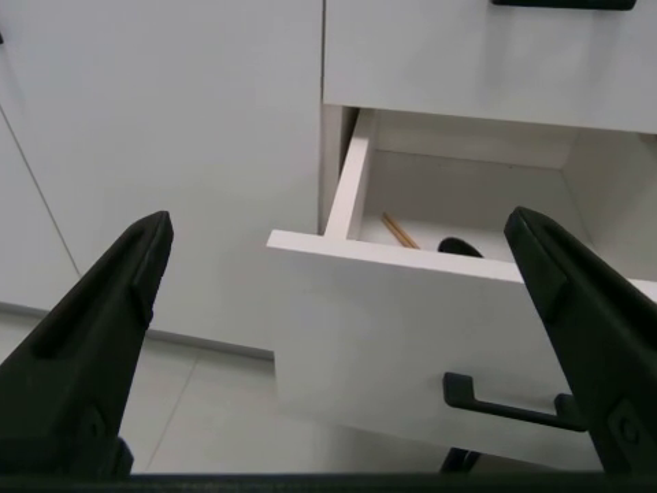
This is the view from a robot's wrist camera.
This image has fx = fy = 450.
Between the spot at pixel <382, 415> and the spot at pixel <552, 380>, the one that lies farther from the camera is the spot at pixel <382, 415>.
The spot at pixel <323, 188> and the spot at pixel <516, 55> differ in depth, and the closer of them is the spot at pixel <516, 55>.
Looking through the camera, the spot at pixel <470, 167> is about 66.2 cm away.
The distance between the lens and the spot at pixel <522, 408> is 32.3 cm.
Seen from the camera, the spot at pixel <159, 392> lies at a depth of 74.3 cm.
